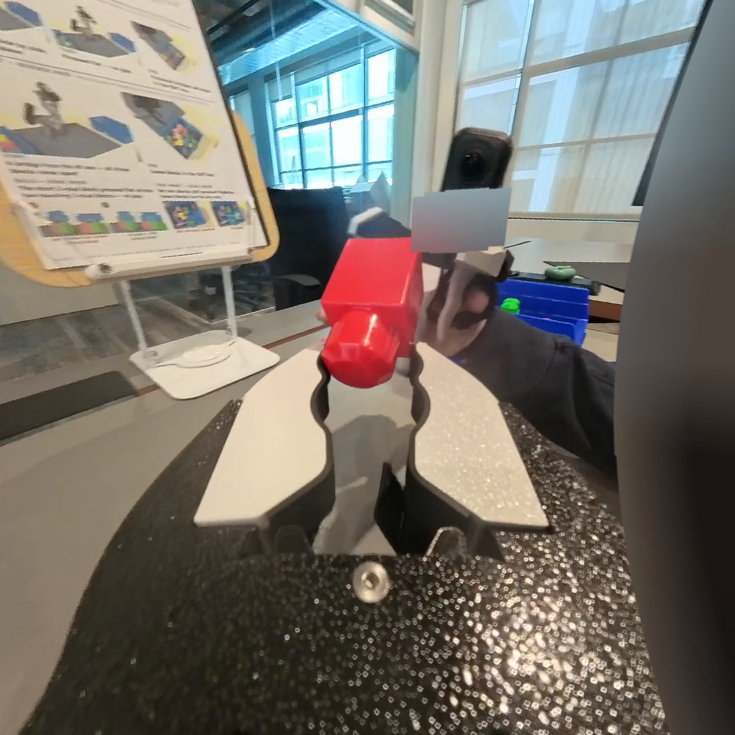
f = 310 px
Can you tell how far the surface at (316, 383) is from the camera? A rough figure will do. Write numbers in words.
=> Ten centimetres
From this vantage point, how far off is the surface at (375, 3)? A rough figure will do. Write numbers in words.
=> Two hundred eighty-six centimetres
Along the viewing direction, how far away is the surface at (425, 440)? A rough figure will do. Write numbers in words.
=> Eight centimetres
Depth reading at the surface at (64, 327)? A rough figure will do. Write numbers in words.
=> Two hundred sixty-two centimetres
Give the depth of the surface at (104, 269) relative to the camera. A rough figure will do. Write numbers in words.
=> Thirty-seven centimetres
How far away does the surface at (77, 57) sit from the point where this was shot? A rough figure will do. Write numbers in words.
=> Thirty-five centimetres
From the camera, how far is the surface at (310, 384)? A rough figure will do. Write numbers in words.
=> Ten centimetres
